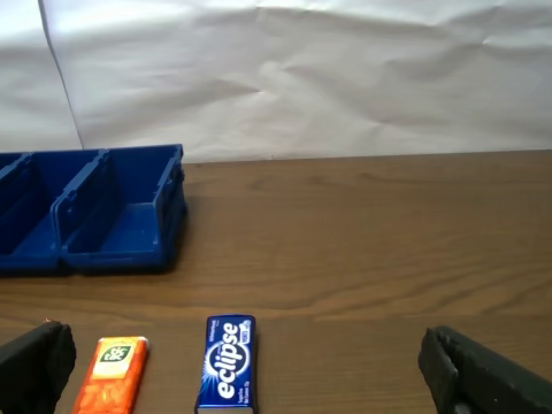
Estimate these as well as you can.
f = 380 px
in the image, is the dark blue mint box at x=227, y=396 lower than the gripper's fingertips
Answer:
Yes.
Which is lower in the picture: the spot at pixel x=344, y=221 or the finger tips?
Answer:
The finger tips.
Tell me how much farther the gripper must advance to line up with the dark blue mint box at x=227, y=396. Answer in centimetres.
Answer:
8.3 cm.
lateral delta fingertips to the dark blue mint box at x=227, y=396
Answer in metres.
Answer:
Left 0.016 m.
